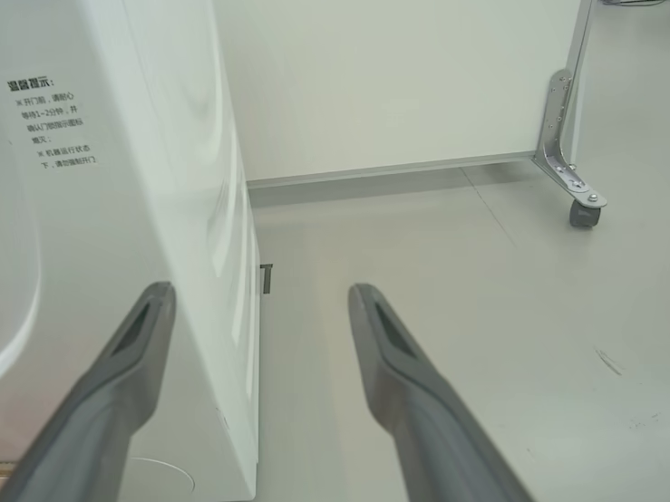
distance camera pixel (x=18, y=158)
(in cm)
Answer: About 21.0 cm
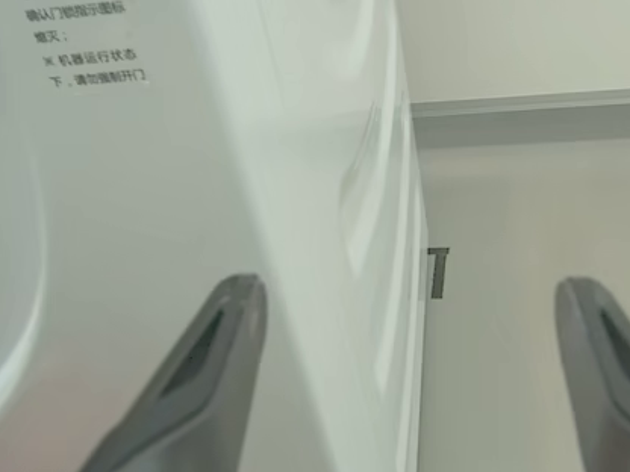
distance camera pixel (x=494, y=298)
(in cm)
Answer: About 76.8 cm
